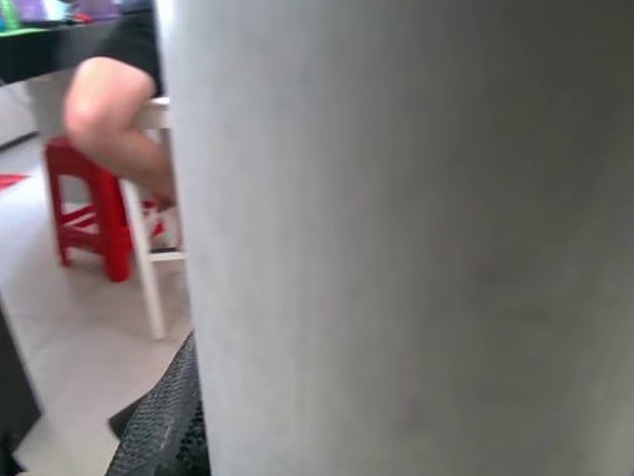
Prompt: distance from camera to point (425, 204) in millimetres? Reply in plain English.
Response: Roughly 45 mm.

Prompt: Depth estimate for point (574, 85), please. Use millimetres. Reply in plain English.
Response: The camera is 41 mm from point (574, 85).

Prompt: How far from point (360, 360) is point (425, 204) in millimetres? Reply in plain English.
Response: 17 mm or so.

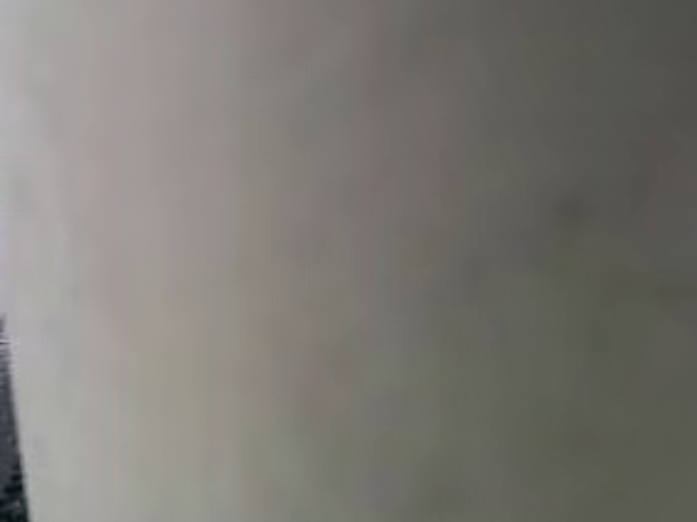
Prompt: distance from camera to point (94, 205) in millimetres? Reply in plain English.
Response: Roughly 53 mm.

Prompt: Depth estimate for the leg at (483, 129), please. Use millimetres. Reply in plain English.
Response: The camera is 46 mm from the leg at (483, 129).

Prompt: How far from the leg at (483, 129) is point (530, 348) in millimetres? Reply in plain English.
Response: 12 mm or so.

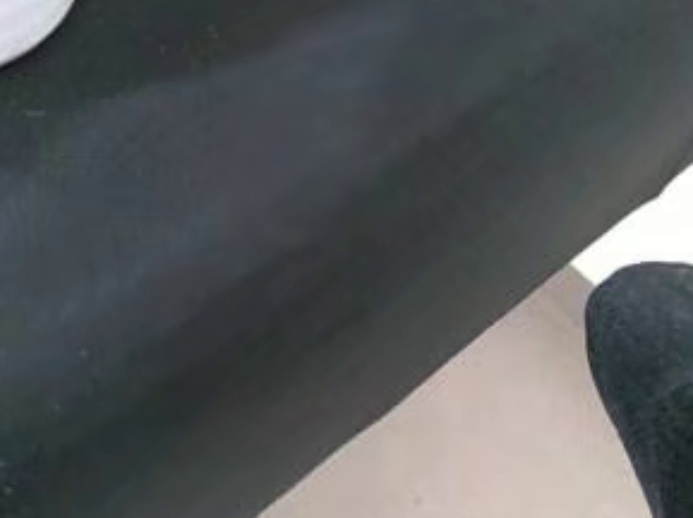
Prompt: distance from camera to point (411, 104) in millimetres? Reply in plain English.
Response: Roughly 223 mm.

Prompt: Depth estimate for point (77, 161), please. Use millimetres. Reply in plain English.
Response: The camera is 192 mm from point (77, 161).

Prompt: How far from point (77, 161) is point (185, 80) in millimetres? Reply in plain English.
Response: 31 mm or so.

